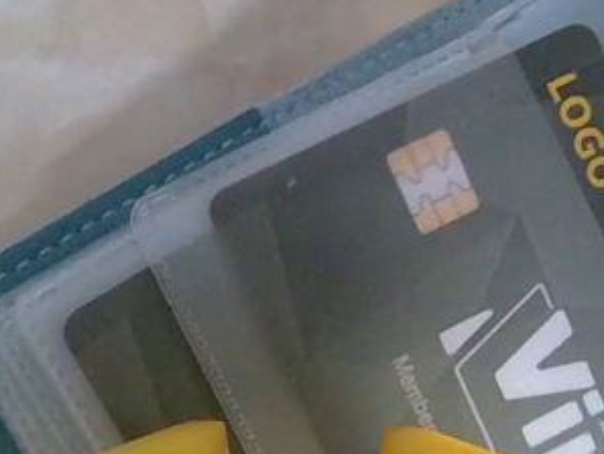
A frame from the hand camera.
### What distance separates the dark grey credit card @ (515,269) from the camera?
I'd estimate 10.1 cm.

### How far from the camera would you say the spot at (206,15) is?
Approximately 11.5 cm.

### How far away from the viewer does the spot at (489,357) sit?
I'd estimate 10.2 cm.

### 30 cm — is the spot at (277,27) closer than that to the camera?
Yes.

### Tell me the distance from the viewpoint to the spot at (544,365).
Somewhere near 10.2 cm.

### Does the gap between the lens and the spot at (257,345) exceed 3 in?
Yes.

